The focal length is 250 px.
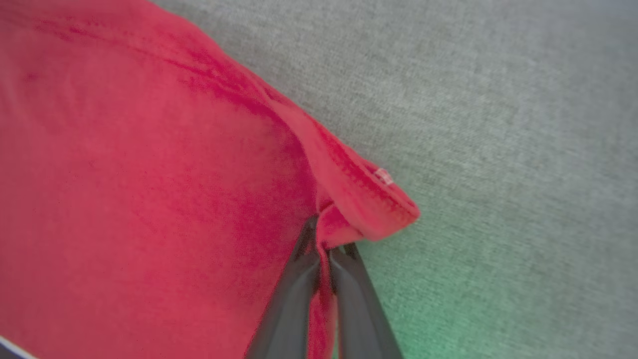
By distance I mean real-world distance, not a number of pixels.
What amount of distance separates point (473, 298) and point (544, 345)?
1.49 inches

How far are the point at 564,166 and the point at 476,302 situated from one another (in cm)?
6.4

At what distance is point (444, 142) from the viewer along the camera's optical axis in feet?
0.319

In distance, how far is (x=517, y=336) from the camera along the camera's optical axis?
3.70 inches

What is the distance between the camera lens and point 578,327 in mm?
94

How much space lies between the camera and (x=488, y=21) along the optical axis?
99 millimetres

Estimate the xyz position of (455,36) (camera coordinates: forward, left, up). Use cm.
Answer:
(9.9, -5.7, 5.8)

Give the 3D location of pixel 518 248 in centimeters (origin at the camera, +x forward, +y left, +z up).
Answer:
(9.4, -7.8, -2.7)

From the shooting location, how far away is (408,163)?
0.320 feet

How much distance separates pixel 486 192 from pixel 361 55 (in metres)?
0.074

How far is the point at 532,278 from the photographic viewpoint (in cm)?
9.4

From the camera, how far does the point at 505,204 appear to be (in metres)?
0.094

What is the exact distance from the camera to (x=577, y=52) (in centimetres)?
9.5

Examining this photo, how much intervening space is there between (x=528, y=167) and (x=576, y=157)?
21 mm

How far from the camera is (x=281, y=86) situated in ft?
0.346

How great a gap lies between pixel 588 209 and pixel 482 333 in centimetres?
6.6

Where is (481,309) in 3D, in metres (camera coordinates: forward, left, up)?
(0.094, -0.064, -0.051)
